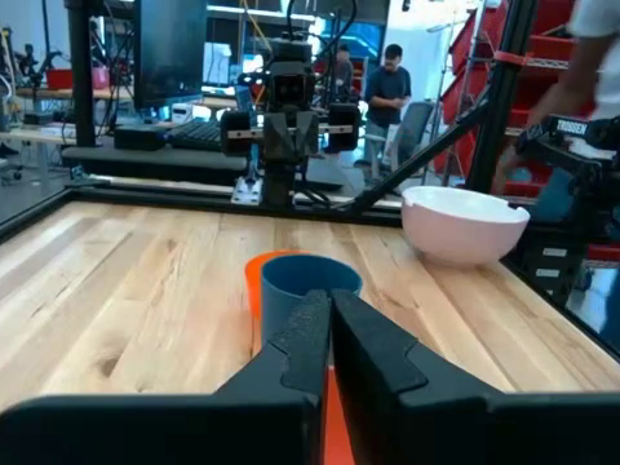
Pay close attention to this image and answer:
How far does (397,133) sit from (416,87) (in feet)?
3.96

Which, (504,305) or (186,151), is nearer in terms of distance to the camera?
(504,305)

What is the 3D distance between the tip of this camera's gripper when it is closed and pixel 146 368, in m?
0.30

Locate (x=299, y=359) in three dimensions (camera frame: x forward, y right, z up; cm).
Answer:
(6.6, -0.2, -2.0)

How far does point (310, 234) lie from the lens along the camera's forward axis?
695 millimetres

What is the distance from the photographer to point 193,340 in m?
0.39

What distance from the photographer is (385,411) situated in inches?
2.53

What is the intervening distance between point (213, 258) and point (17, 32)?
5212mm

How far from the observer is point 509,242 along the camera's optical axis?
593 millimetres

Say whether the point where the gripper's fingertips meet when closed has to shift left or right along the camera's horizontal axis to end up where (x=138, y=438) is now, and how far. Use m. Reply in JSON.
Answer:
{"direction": "left", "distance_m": 0.020}

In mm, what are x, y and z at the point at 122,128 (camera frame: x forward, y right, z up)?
(1066, -489, 270)

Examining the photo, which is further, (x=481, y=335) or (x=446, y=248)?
(x=446, y=248)

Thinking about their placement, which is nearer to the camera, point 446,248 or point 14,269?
point 14,269

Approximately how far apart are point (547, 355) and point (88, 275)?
516mm

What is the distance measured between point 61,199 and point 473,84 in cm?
266.3

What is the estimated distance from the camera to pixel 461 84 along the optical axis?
110.16 inches

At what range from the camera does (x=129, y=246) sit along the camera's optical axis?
577 mm

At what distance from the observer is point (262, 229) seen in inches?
27.47

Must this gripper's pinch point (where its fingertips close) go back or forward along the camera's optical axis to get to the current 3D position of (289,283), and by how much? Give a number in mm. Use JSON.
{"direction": "forward", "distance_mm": 248}

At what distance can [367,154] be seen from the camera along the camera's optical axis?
13.083 feet

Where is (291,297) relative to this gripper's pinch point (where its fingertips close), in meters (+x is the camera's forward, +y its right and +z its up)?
(0.177, -0.019, -0.024)

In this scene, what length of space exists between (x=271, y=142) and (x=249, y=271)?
0.624ft

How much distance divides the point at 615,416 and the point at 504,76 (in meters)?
0.78

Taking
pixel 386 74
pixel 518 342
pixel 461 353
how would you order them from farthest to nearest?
pixel 386 74, pixel 518 342, pixel 461 353

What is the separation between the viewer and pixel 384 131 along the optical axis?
432.1 cm

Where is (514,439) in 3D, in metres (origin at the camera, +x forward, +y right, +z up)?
(0.036, 0.018, -0.018)

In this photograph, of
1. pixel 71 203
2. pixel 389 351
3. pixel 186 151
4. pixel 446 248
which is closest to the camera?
pixel 389 351
